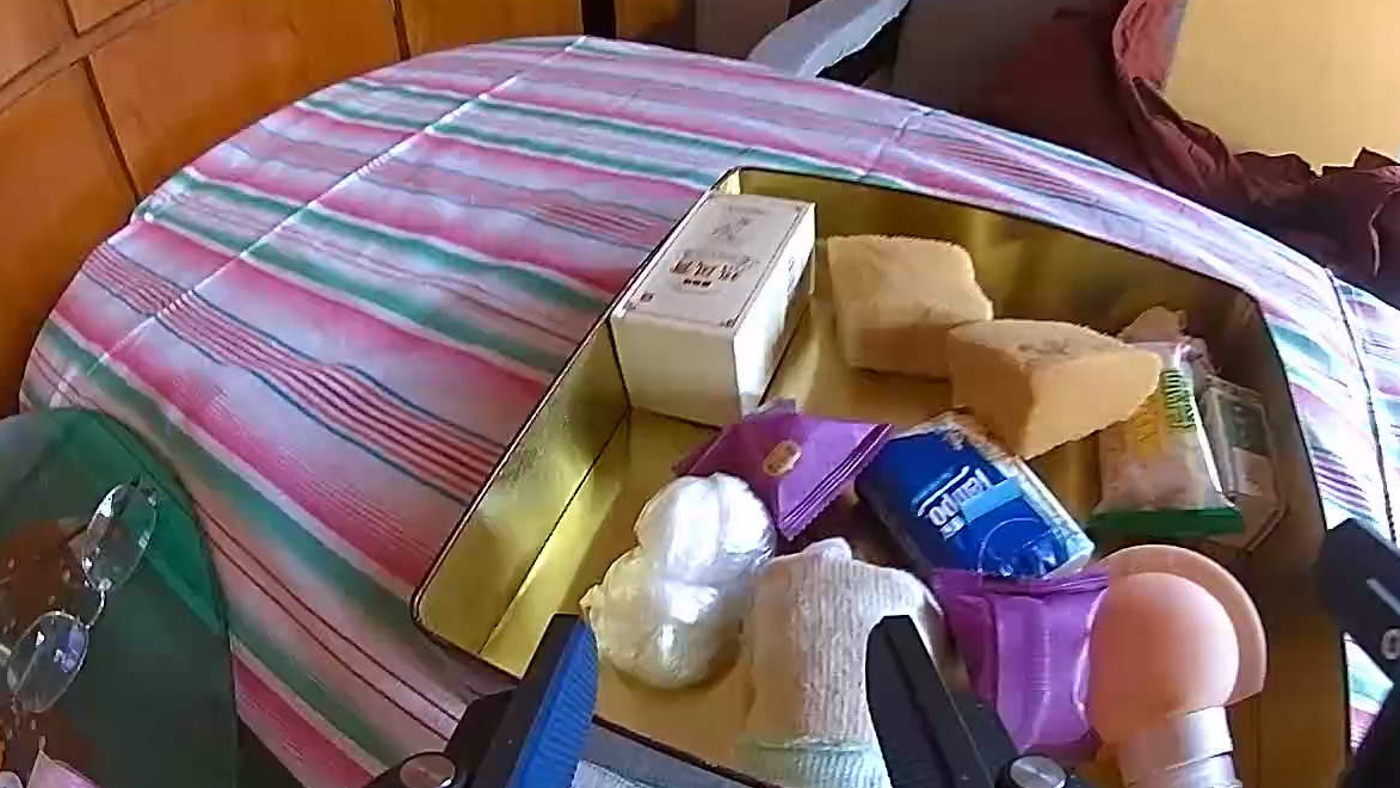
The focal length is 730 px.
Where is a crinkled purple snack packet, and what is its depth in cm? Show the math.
Position in the image: (795, 461)
Endpoints: (747, 415), (836, 497)
Span in pixels = sqrt((836 - 747)^2 + (497 - 415)^2) = 121 px
Physical span ≈ 4.1 cm
Depth = focal length * physical span / span in pixels = 730 * 4.1 / 121 = 24.7 cm
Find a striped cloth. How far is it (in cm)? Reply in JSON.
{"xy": [344, 306], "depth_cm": 35.3}
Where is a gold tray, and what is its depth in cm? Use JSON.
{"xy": [556, 510], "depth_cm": 26.1}
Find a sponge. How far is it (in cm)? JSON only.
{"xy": [1041, 381], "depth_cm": 23.1}
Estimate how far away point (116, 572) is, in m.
0.244
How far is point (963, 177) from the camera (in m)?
0.434
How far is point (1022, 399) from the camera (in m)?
0.237
